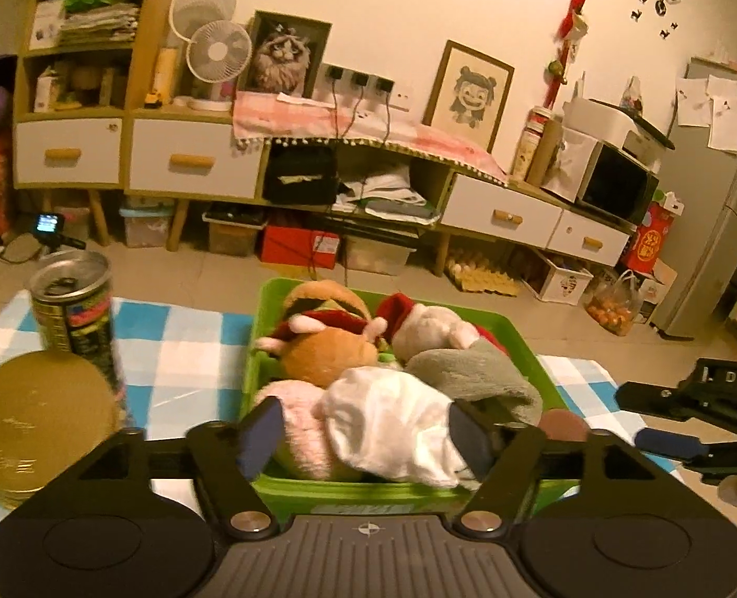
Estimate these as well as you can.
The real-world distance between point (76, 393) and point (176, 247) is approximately 1015 mm.
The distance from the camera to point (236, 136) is 874 mm.
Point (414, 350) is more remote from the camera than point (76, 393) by 145 mm.
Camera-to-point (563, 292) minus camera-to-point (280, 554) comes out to 1389 mm.
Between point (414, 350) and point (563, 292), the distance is 1387 mm.
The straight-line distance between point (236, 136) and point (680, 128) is 2040 mm.
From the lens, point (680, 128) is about 1378 mm away.
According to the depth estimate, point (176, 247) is 1029 mm from the camera.
